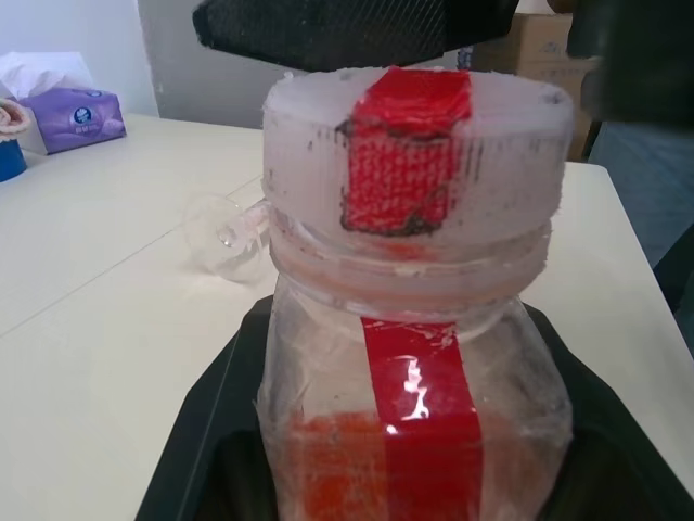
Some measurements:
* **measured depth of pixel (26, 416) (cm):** 20.8
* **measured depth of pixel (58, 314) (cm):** 27.8
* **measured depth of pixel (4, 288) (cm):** 30.2
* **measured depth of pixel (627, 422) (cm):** 6.3
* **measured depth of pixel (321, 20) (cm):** 7.6
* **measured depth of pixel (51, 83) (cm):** 56.8
